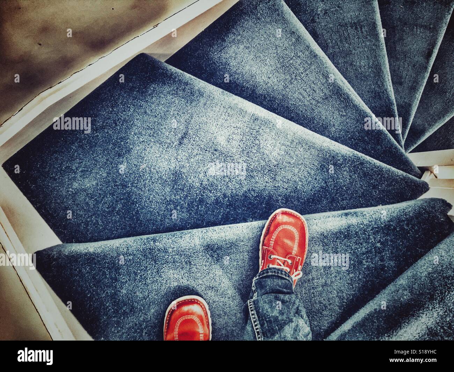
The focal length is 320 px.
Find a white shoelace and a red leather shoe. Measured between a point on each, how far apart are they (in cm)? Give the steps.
White shoelace: pixel (283, 267), depth ≈ 67.7 cm
Red leather shoe: pixel (284, 242), depth ≈ 69.1 cm
Difference across the image ≈ 5.0 cm
Depth difference = 69.1 − 67.7 = 1.4 cm
Total distance = √(difference across the image² + depth difference²) = √(5.0² + 1.4²) = 5.2 cm
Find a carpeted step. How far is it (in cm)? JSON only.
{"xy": [188, 162], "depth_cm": 69.0}
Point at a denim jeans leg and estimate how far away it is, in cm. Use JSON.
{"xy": [275, 309], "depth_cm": 64.0}
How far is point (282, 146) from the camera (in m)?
0.69
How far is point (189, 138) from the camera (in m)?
0.70
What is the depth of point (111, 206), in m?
0.69
